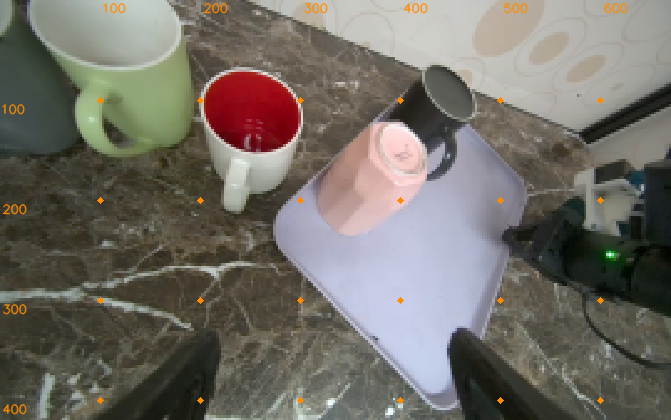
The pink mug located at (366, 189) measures 70 mm across.
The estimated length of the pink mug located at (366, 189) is 125 mm.
